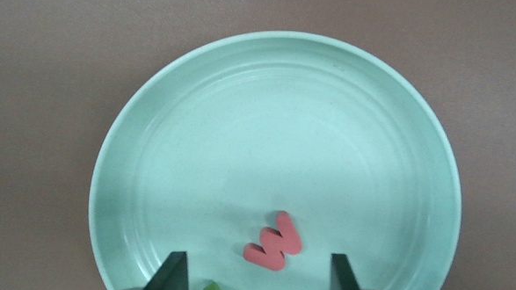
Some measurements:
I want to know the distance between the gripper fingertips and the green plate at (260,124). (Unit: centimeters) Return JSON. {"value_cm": 7.8}
